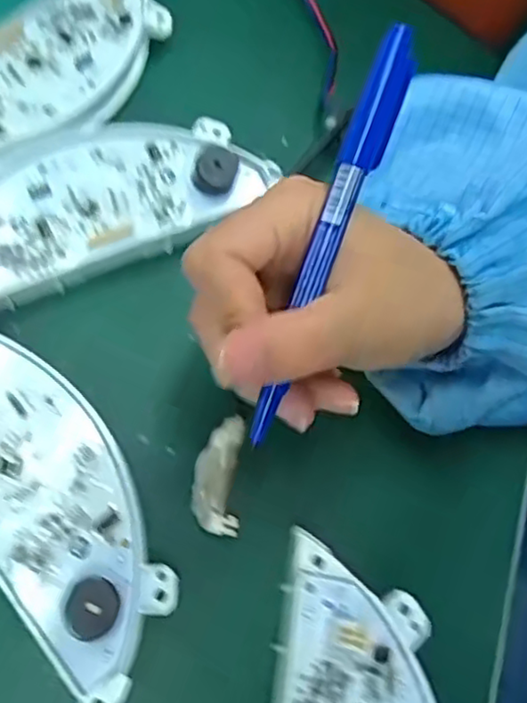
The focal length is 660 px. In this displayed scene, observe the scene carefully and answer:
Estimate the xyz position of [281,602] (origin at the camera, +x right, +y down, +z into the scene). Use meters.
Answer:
(0.006, 0.099, 0.267)

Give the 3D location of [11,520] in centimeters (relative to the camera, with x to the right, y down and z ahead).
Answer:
(-9.5, 6.3, 24.2)

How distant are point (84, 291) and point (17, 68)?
0.387 feet

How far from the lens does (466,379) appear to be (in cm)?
26.7

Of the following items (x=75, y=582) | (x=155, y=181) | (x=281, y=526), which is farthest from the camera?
(x=155, y=181)

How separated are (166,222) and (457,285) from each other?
0.133 meters

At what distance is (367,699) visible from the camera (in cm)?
24.6

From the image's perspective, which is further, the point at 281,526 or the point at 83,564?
the point at 281,526

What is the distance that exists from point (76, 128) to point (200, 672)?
245 mm

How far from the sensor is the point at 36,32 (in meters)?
0.320

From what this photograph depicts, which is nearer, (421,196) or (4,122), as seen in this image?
(421,196)

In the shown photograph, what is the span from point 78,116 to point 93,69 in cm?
2.8

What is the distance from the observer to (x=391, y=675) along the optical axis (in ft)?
0.824

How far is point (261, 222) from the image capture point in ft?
0.679

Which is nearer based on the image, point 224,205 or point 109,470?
point 109,470

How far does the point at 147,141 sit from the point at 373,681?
248 mm

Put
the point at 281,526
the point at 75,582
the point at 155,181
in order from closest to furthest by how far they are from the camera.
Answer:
the point at 75,582 → the point at 281,526 → the point at 155,181

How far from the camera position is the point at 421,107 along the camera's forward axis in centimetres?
28.1

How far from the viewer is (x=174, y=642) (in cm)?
25.8

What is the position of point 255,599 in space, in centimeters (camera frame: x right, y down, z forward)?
(-0.4, 9.8, 26.6)

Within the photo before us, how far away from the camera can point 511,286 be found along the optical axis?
0.238m

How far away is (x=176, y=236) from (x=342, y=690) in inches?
7.78

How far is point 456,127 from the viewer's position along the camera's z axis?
27.4 cm
